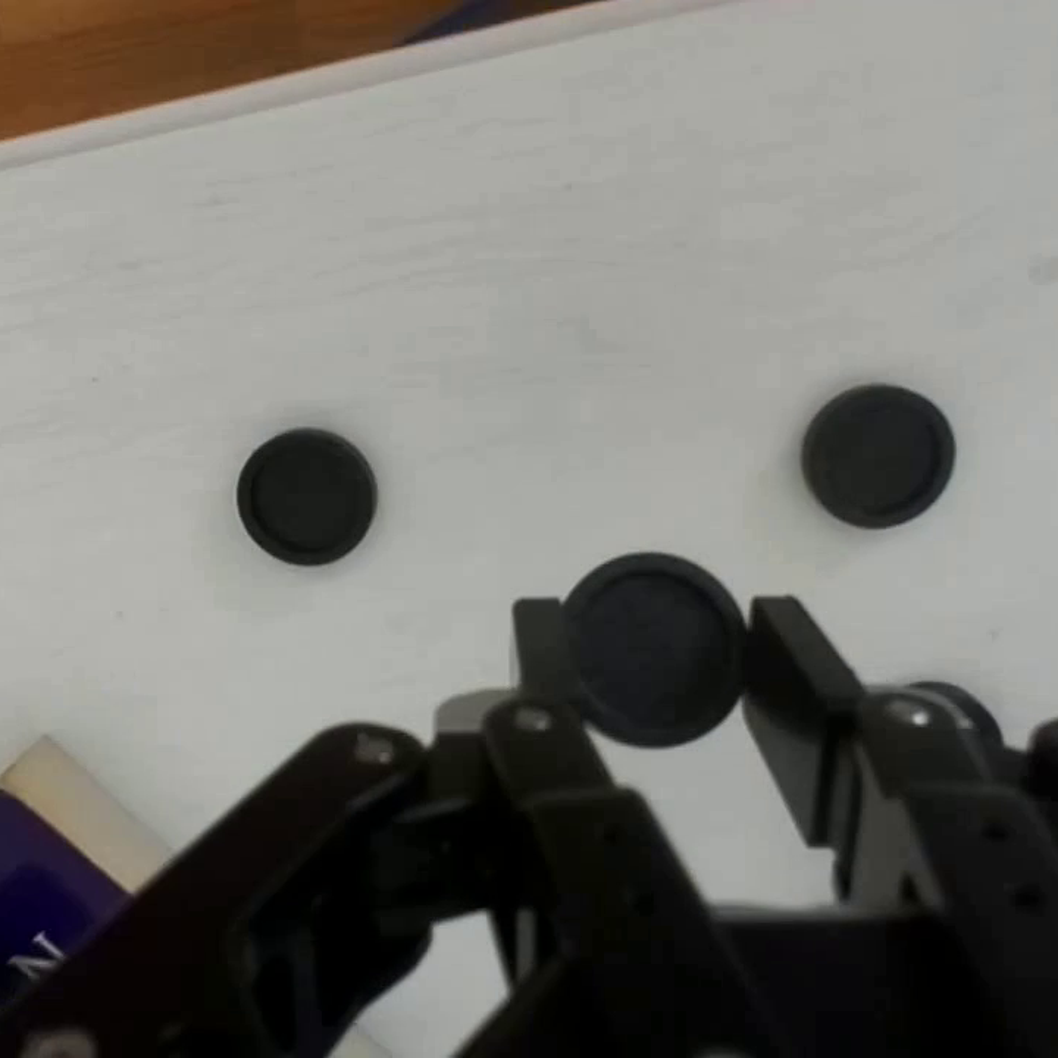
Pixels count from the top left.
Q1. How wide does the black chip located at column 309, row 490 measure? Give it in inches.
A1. 1.2 inches

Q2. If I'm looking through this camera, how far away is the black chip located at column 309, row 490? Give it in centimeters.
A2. 24.3 centimeters

